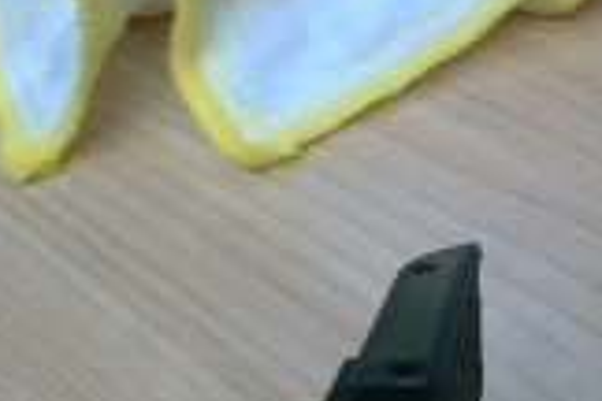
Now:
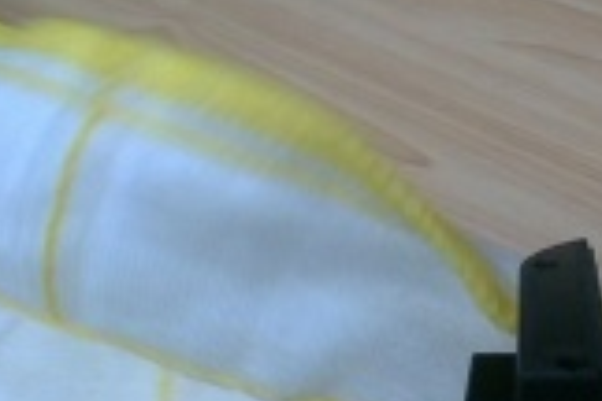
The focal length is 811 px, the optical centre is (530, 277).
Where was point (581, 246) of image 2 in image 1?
on the gripper
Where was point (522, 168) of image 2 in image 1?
out of view
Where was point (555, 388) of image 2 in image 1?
on the gripper
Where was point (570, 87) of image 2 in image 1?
out of view
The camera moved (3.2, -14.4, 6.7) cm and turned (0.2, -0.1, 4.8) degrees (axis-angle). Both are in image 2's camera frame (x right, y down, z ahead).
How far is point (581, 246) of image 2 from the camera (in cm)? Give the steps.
In image 1: it moves with the camera, so can't triangulate
Estimated depth ~ 11.1 cm
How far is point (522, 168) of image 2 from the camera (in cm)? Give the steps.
In image 1: out of view, so can't triangulate
Estimated depth ~ 20.3 cm
